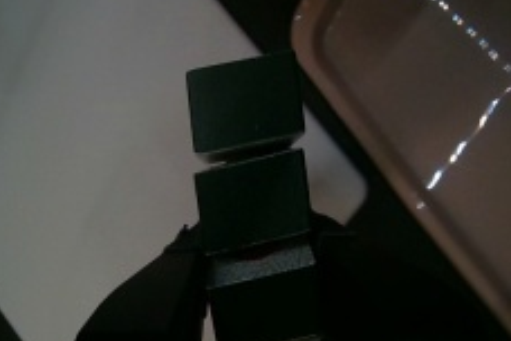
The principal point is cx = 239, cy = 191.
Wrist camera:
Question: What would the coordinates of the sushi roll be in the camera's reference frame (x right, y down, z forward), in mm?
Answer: [3, -4, 100]

